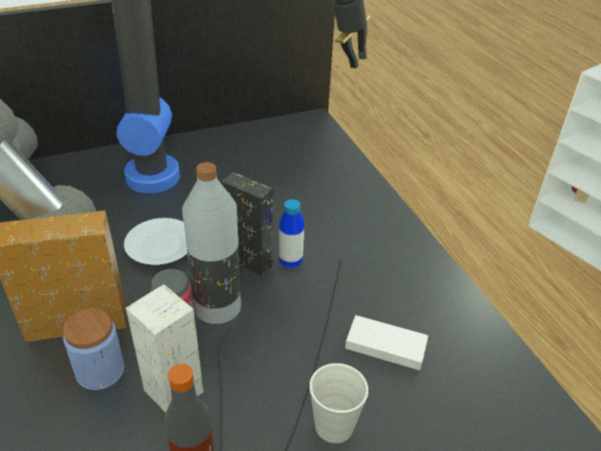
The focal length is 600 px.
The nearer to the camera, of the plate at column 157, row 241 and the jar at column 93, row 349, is the jar.
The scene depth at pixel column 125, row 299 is one hundred thirteen centimetres.
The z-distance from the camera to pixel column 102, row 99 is one hundred forty-six centimetres.
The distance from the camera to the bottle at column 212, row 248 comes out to ninety-seven centimetres.
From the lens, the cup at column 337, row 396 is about ninety-four centimetres away.
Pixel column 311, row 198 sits one hundred thirty-nine centimetres from the camera.
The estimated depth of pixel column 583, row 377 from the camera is two hundred eleven centimetres.
